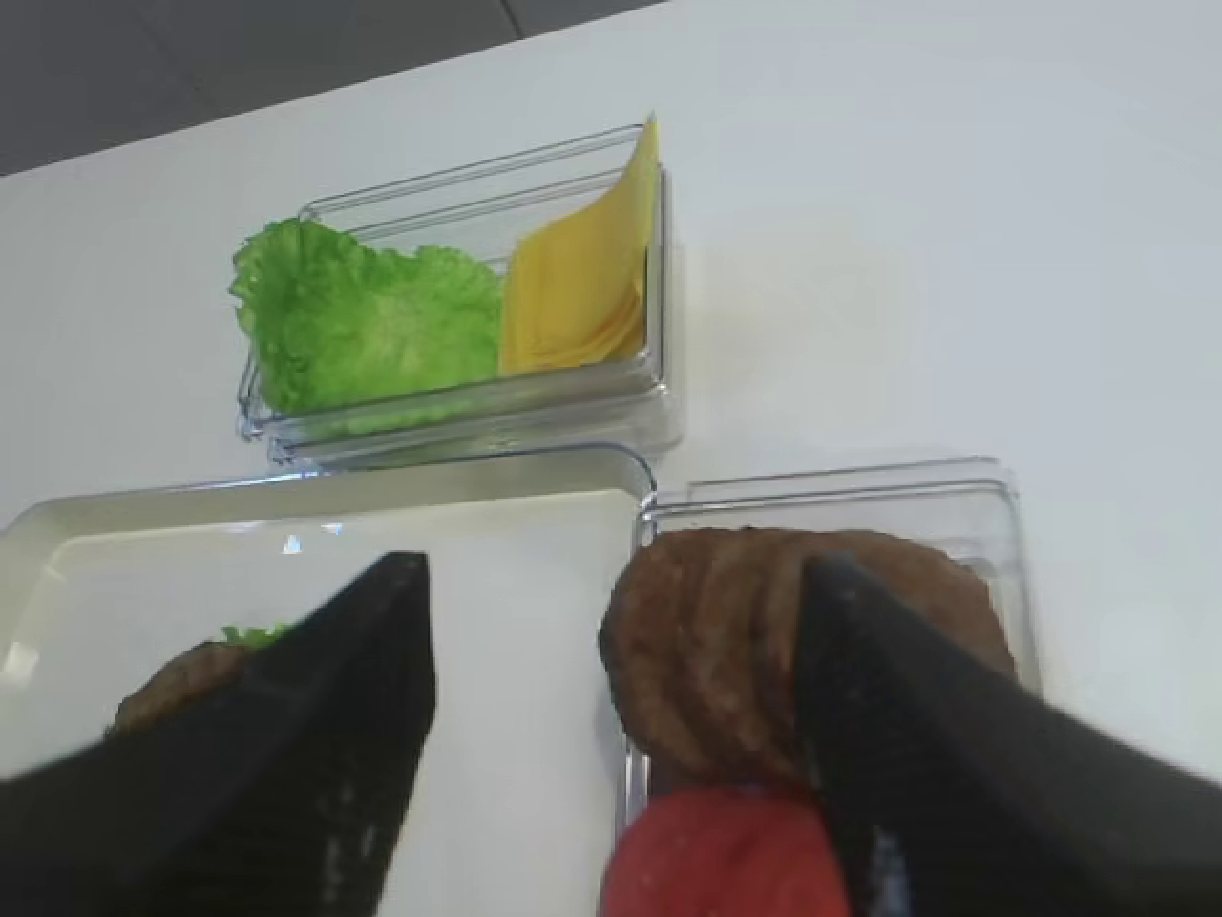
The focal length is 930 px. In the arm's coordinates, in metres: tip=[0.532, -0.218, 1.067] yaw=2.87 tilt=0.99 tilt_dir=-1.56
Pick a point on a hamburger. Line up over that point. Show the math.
Hamburger: pixel (182, 677)
Spot straight below the gripper: (890, 860)
Offset right in the picture ≈ -0.264 m
Offset up in the picture ≈ 0.075 m
Picture right, in the arm's axes = (cos(yaw), sin(yaw)) = (cos(2.87), sin(2.87)) = (-0.963, 0.268)
Picture up, in the arm's axes = (-sin(yaw), cos(yaw)) = (-0.268, -0.963)
Move = offset right · picture right + offset up · picture up = -0.264 · (-0.963, 0.268) + 0.075 · (-0.268, -0.963) = (0.234, -0.143) m
Goal = tip + move = (0.532, -0.218) + (0.234, -0.143) = (0.766, -0.361) m
Distance to move = √(0.234² + (-0.143)²) = 0.274 m
Lined up before moving (within 0.02 m)? 0.274 ≥ 0.02, so no
